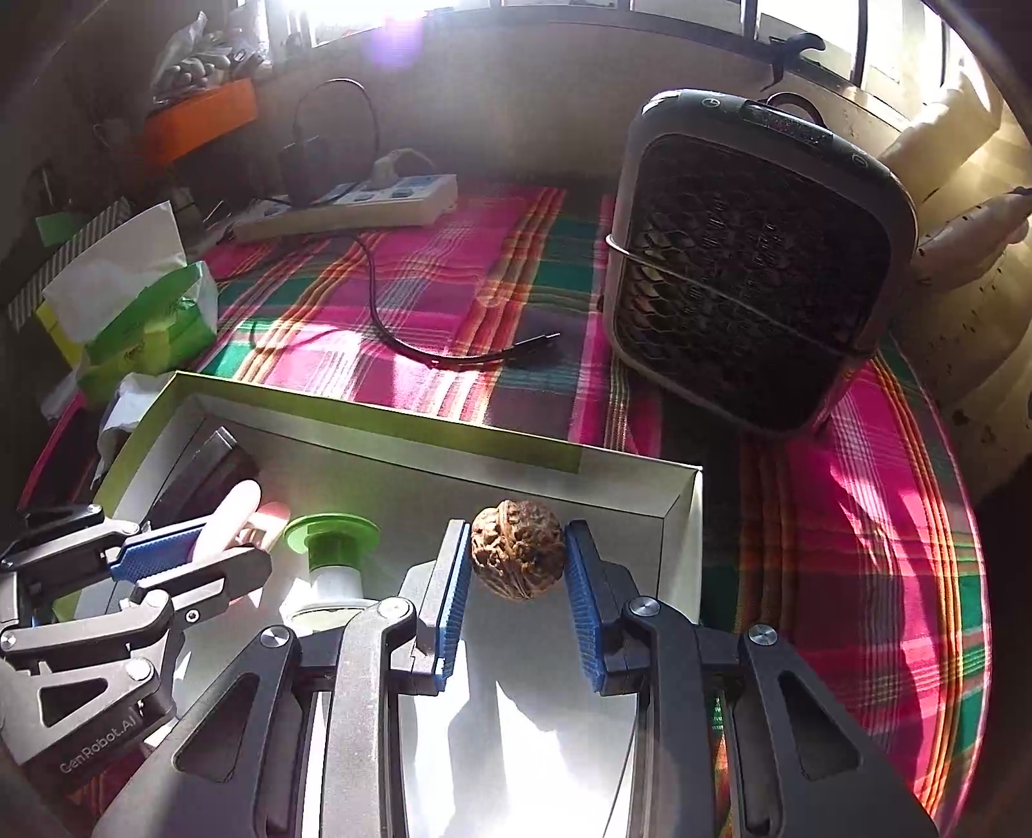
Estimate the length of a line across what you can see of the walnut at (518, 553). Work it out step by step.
True size ≈ 2.9 cm
Endpoints: (518, 501), (518, 599)
Apparent size = 599 - 501 = 98 px
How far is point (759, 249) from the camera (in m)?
0.103
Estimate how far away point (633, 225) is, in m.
0.129
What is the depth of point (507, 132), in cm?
35.9
